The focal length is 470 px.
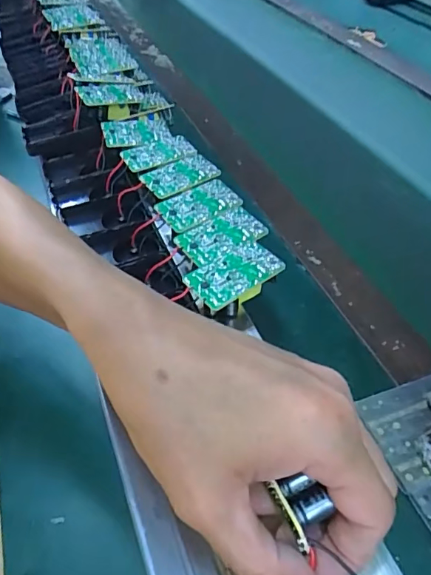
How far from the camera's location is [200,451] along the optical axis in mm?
176

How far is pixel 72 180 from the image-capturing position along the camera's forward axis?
434mm

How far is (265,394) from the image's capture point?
0.172 metres

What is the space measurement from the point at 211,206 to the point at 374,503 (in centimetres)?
25.4

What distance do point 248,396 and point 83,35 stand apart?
22.98 inches

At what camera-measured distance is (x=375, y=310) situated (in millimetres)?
407

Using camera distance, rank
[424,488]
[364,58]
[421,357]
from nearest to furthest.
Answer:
[424,488] → [421,357] → [364,58]

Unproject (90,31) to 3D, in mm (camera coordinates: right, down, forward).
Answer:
(-160, -327, 598)

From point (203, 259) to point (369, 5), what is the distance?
0.961 meters

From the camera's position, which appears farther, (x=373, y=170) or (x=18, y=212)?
(x=373, y=170)

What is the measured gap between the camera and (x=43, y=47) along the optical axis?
60.4 cm

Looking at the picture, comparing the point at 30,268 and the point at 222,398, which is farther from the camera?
the point at 30,268

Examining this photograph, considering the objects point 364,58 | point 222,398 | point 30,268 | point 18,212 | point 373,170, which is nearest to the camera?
point 222,398

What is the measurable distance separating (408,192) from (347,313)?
247 millimetres

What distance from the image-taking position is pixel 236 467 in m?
0.176

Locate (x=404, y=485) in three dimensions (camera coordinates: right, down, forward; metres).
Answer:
(0.120, 0.126, 0.302)

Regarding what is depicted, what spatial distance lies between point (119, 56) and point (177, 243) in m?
0.305

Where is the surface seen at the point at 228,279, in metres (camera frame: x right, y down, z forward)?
(0.008, -0.005, 0.318)

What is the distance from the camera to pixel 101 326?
0.192m

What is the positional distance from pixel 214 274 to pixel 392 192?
37.7 centimetres

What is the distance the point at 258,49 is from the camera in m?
1.130

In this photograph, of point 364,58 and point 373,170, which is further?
point 364,58

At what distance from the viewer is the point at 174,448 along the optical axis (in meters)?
0.177
